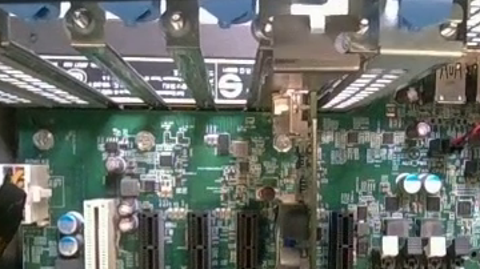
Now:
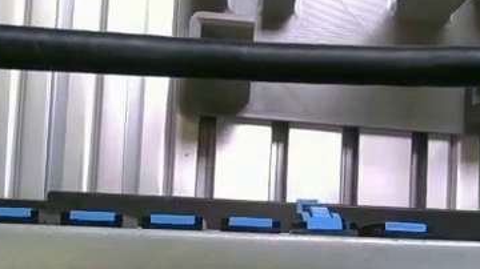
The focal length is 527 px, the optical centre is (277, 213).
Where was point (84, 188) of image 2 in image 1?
hidden
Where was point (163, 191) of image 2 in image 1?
hidden
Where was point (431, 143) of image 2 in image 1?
out of view
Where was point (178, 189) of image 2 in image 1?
hidden
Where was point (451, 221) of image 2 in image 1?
hidden
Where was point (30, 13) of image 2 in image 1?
out of view
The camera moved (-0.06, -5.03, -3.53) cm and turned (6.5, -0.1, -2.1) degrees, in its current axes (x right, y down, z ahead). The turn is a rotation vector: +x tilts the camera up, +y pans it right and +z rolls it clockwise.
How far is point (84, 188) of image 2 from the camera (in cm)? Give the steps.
In image 1: hidden, so can't triangulate
Depth by eye ≈ 27.6 cm
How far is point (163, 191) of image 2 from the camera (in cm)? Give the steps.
In image 1: hidden, so can't triangulate
Depth by eye ≈ 27.9 cm
